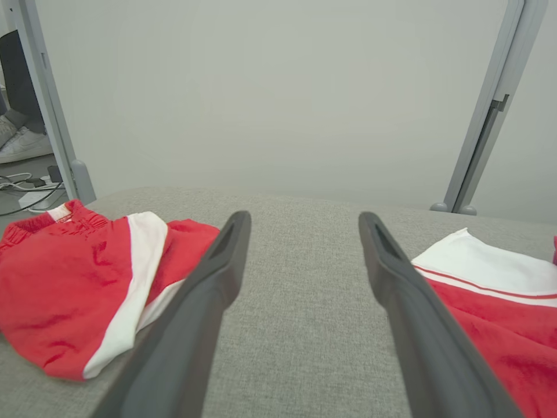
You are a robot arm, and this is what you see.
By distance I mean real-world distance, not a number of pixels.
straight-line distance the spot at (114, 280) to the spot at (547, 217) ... 859 mm
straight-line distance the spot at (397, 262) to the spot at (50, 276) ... 234 mm
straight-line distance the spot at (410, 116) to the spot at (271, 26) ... 338 mm
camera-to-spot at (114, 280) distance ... 225 mm
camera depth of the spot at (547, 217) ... 603 mm
